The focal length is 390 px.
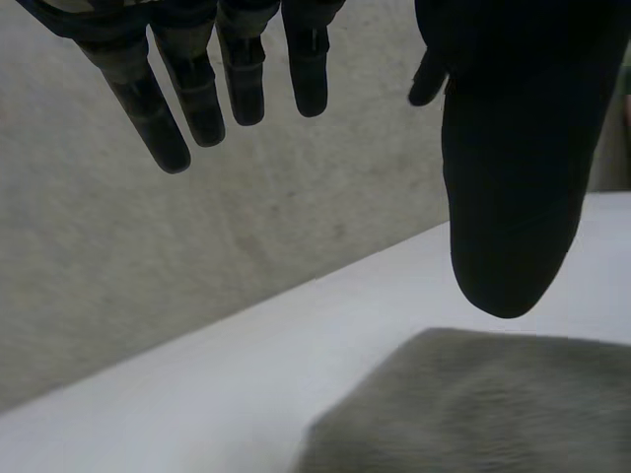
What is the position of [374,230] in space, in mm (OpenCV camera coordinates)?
(118, -20, 794)

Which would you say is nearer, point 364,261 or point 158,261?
point 158,261

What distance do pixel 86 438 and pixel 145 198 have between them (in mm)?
345

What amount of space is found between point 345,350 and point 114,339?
15.45 inches

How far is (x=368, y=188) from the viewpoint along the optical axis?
2.570 ft

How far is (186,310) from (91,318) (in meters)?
0.141

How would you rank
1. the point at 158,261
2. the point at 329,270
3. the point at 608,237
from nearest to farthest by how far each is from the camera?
the point at 608,237, the point at 158,261, the point at 329,270

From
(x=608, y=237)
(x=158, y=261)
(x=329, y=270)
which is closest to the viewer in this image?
(x=608, y=237)

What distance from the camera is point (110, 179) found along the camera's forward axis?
592mm

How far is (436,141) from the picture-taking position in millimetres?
850

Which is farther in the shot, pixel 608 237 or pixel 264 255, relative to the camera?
pixel 264 255

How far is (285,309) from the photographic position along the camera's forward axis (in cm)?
62.4

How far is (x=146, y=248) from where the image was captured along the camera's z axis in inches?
24.35

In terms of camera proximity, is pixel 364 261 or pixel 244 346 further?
pixel 364 261

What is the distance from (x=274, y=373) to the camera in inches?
16.82

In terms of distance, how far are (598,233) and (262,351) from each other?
49.9 cm

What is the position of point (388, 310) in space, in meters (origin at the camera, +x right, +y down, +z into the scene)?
(0.093, 0.091, 0.497)

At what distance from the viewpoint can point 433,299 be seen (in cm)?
48.9

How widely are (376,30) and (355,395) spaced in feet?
2.332

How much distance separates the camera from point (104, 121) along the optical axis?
0.585 meters

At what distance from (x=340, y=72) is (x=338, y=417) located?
63.5 cm

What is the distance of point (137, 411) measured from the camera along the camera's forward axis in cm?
43.9

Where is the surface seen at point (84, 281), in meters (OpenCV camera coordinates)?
(-0.353, 0.063, 0.584)
